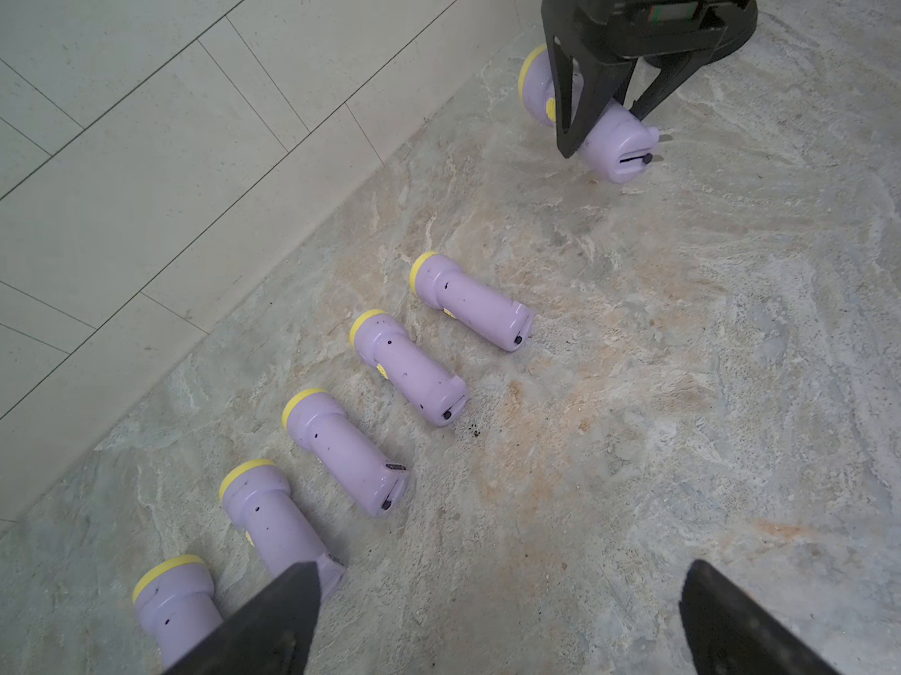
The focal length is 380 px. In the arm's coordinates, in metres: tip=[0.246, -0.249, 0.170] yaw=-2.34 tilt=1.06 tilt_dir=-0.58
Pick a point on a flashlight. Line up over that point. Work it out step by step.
Flashlight: at (614, 140)
Spot straight below the gripper: (590, 596)
Offset right in the image ≈ 0.061 m
Offset up in the image ≈ 0.242 m
Image right, in the arm's axes = (cos(yaw), sin(yaw)) = (cos(-2.34), sin(-2.34)) = (-0.696, -0.718)
Image up, in the arm's axes = (-sin(yaw), cos(yaw)) = (0.718, -0.696)
Move = offset right × image right + offset up × image up = 0.061 × (-0.696, -0.718) + 0.242 × (0.718, -0.696) = (0.131, -0.212) m
Target = tip + move = (0.246, -0.249) + (0.131, -0.212) = (0.377, -0.461) m
Length of the move = √(0.131² + (-0.212)²) = 0.249 m
Lined up already (within 0.02 m)? 0.249 ≥ 0.02, so no
